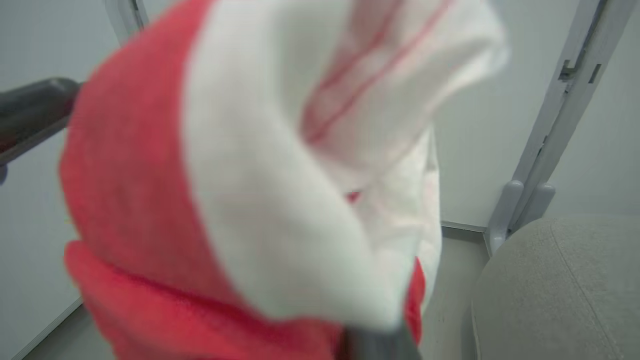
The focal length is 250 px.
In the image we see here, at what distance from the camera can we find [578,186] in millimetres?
537

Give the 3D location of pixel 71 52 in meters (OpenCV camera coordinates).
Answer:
(-0.536, -0.309, 0.485)

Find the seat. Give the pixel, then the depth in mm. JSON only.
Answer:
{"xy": [550, 290], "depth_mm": 274}

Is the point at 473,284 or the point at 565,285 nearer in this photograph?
the point at 565,285

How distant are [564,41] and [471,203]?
0.383 meters

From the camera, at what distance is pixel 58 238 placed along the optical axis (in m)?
0.502

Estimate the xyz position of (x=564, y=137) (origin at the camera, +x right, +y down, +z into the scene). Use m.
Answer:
(0.517, -0.126, 0.497)

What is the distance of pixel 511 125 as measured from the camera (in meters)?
0.517

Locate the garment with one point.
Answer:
(260,190)

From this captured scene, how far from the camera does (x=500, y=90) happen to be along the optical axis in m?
0.487

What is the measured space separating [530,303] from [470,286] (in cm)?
36.4

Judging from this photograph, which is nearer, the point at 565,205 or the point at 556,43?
the point at 556,43

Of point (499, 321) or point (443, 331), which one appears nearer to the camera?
point (499, 321)

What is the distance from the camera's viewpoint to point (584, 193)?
540 millimetres

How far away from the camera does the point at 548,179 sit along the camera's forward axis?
0.551 metres

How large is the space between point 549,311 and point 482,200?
16.72 inches

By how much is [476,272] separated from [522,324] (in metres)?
0.399

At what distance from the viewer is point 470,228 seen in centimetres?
69.3

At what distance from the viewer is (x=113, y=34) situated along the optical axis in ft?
1.836
